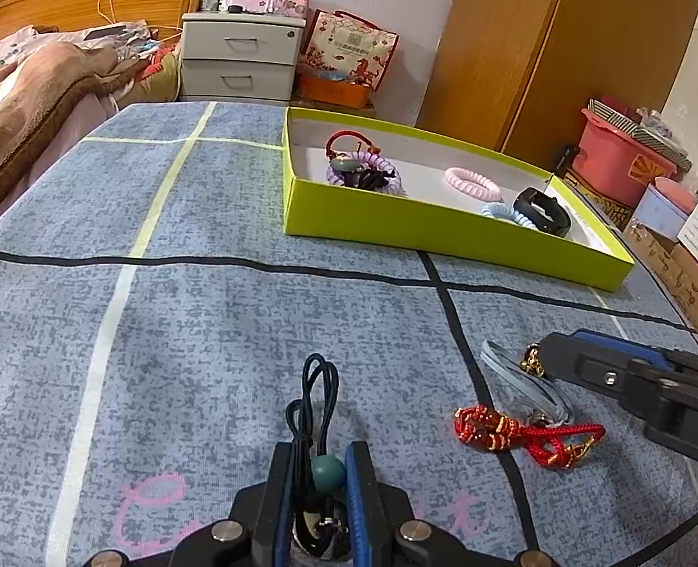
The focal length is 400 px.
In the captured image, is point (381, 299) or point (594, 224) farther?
point (594, 224)

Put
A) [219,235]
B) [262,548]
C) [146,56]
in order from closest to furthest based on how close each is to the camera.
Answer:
[262,548] < [219,235] < [146,56]

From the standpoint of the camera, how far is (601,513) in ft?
0.403

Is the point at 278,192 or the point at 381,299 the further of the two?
the point at 278,192

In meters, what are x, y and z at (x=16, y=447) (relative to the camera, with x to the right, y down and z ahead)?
(-0.110, 0.049, 0.087)

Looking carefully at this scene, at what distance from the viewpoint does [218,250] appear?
0.187 m

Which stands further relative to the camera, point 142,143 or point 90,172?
point 142,143

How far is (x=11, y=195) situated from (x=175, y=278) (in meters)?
0.454

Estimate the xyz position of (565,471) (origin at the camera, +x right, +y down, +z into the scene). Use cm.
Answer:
(9.5, 7.5, 13.7)

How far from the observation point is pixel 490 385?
0.164 m

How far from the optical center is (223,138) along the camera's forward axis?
0.991 ft

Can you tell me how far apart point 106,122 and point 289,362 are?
31.3 centimetres

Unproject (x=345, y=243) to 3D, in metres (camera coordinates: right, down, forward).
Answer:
(-0.002, -0.022, 0.219)

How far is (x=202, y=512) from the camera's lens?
0.095 meters

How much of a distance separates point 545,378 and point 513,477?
6.7 centimetres

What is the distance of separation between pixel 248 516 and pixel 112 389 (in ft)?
0.244

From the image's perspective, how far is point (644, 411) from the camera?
108 mm

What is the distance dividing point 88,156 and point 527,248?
1.049 feet

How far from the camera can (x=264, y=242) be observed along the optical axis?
0.661 feet

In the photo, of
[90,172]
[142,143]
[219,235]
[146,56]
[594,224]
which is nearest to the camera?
[219,235]

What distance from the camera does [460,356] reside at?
0.568 ft

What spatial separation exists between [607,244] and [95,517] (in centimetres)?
38.5

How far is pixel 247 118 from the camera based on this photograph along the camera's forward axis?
13.97 inches
